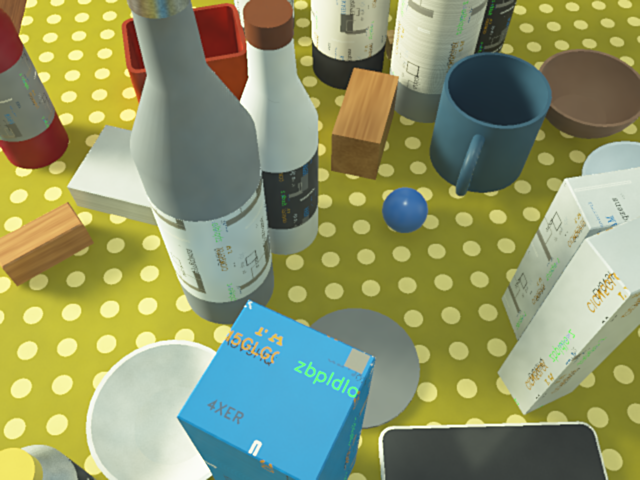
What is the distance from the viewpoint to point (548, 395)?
460 mm

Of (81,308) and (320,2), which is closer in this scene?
(81,308)

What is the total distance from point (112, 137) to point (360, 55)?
25.0 cm

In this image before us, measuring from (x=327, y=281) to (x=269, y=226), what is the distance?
0.07m

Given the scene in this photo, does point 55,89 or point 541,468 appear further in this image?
point 55,89

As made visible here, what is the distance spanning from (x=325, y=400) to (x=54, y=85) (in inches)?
20.91

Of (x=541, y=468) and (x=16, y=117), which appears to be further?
(x=16, y=117)

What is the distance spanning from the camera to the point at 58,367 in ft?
1.65

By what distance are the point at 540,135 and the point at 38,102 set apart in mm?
471

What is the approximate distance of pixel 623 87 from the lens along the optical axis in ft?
2.08

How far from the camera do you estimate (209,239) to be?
415 millimetres

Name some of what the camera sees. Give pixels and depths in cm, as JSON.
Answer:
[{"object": "block", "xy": [43, 244], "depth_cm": 52.7}]

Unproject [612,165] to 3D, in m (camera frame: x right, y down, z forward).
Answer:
(0.273, -0.070, 0.598)

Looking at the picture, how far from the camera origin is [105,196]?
55.7 centimetres

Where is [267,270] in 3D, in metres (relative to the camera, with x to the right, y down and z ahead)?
(-0.041, 0.024, 0.500)

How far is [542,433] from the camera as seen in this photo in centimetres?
46.9

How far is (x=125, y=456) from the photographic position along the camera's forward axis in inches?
17.96

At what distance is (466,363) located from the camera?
0.51 meters
